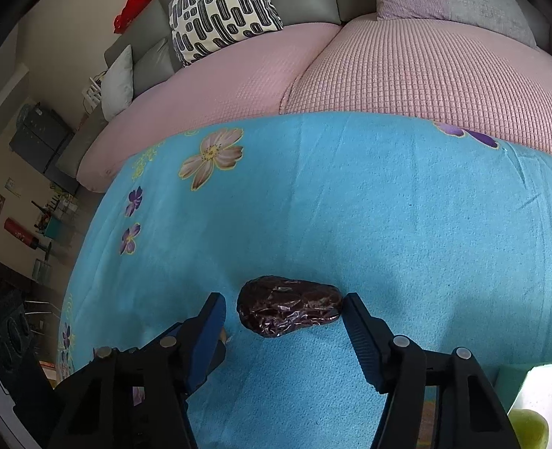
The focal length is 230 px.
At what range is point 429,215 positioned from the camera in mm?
115

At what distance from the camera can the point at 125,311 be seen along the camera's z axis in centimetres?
18.8

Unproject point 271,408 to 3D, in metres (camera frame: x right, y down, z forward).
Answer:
(-0.003, 0.108, 0.102)

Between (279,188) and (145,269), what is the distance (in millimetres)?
155

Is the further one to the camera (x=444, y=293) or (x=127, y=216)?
(x=127, y=216)

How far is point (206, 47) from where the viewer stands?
0.523 metres

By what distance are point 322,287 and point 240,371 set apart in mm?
77

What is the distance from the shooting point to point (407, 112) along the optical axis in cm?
17.7

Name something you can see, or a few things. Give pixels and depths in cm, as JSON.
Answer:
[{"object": "dark wrinkled fruit", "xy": [288, 305], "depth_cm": 10.2}]

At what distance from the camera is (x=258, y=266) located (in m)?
0.149

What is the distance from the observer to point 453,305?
0.089 m

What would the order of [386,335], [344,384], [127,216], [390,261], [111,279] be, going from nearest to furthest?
1. [386,335]
2. [344,384]
3. [390,261]
4. [111,279]
5. [127,216]

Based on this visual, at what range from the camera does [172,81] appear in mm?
584

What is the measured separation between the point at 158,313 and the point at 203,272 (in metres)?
0.062

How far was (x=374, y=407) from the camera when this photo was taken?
82 millimetres

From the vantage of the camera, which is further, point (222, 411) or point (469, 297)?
point (222, 411)

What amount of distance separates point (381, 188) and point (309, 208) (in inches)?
1.98

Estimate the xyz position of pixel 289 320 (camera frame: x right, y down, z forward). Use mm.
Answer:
(7, 46, 103)
